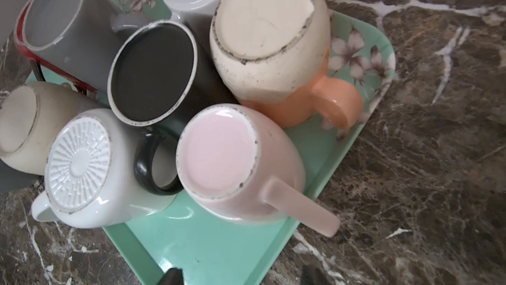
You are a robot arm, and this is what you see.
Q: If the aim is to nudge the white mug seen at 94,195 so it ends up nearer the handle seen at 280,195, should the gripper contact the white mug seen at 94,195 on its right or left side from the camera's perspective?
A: Left
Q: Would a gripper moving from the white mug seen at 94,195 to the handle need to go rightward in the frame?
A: Yes
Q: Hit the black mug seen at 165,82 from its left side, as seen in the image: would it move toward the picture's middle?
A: Yes
